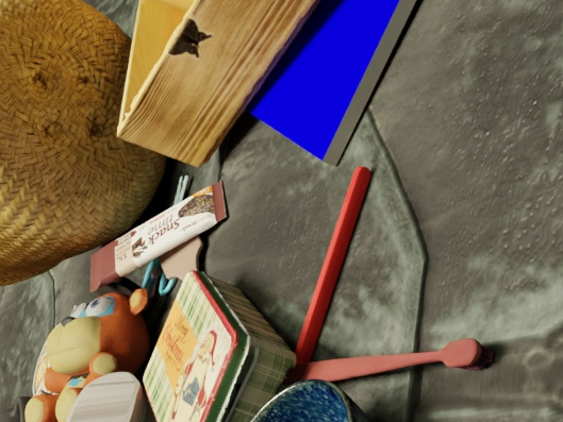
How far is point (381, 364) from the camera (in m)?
0.610
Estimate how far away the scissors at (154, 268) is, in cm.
98.1
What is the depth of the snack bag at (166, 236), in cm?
94.0
